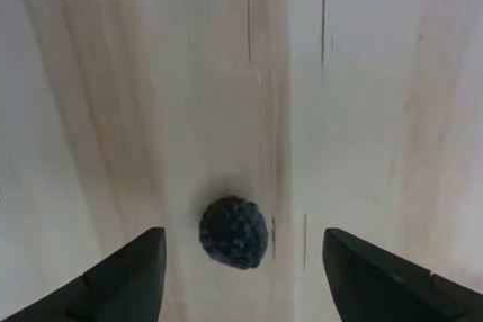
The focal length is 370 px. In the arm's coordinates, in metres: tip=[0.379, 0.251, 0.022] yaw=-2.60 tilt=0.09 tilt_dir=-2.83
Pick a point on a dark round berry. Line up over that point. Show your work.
Dark round berry: pixel (234, 232)
Where the gripper would land: (250, 231)
Offset right in the picture ≈ -0.005 m
Offset up in the picture ≈ -0.001 m
Picture right, in the arm's axes = (cos(yaw), sin(yaw)) = (cos(-2.60), sin(-2.60)) = (-0.857, -0.516)
Picture up, in the arm's axes = (-sin(yaw), cos(yaw)) = (0.516, -0.857)
Move = offset right * picture right + offset up * picture up = -0.005 * (-0.857, -0.516) + (-0.001) * (0.516, -0.857) = (0.004, 0.003) m
New position = tip + move = (0.379, 0.251) + (0.004, 0.003) = (0.383, 0.254) m
Length of the move = sqrt(0.004^2 + 0.003^2) = 0.005 m
Already lined up (within 0.02 m)? 0.005 < 0.02, so yes
